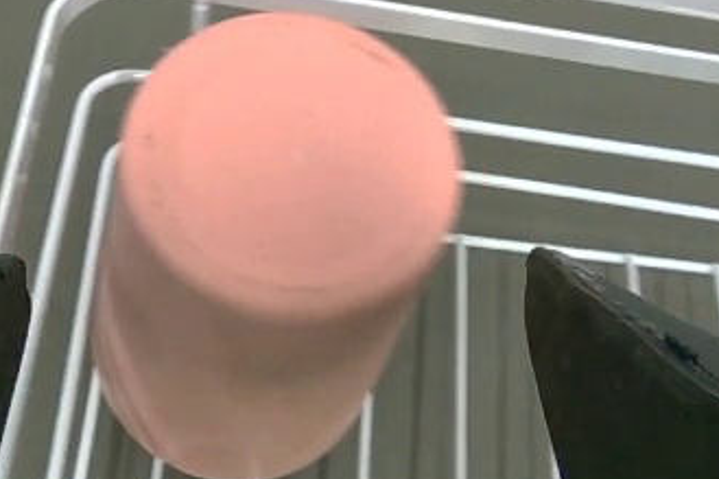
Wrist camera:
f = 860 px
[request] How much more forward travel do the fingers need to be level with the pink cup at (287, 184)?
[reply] 12 mm.
